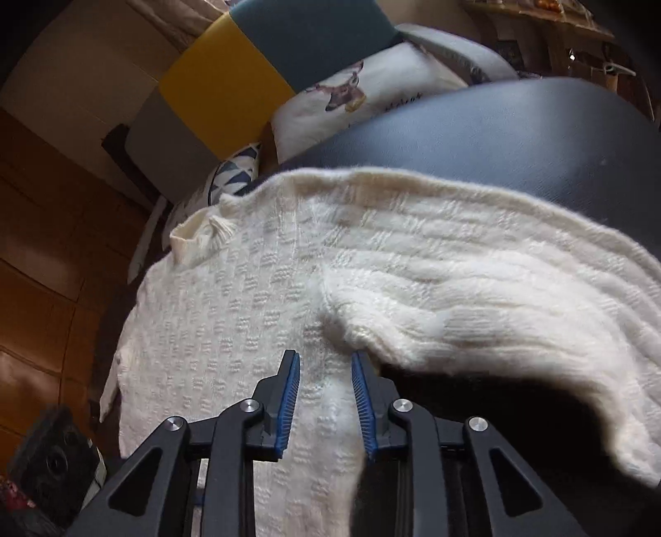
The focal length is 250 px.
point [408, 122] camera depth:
0.223 metres
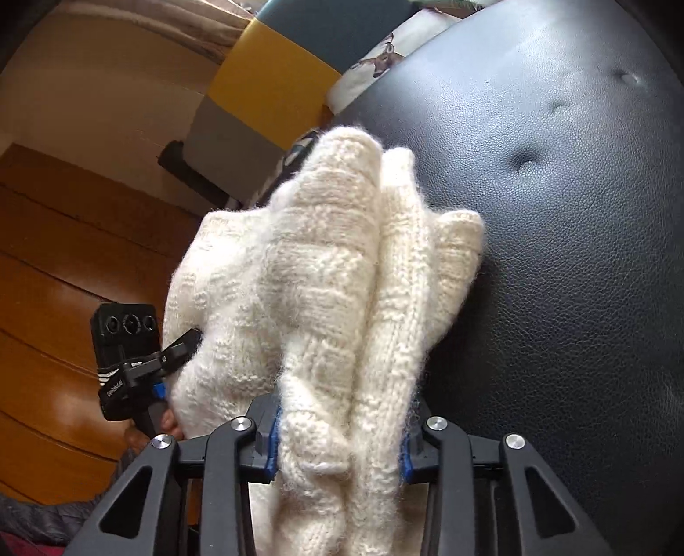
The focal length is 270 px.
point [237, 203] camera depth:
1.239 metres
